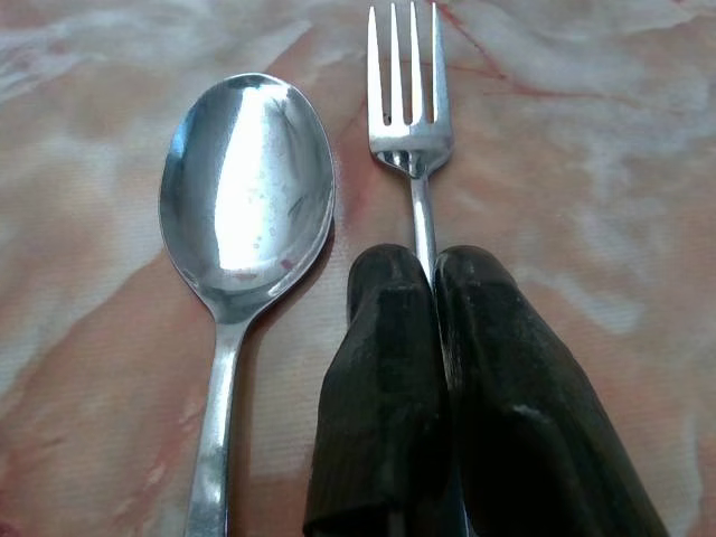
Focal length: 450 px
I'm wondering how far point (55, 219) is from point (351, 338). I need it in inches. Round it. Straight line: 3 inches.
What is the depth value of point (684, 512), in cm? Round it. Looks like 9 centimeters.
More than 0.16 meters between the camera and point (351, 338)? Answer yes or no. no
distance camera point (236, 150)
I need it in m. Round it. About 0.10 meters.
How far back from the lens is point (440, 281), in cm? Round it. Estimated at 10 centimeters.
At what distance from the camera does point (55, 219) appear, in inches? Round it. Around 4 inches.
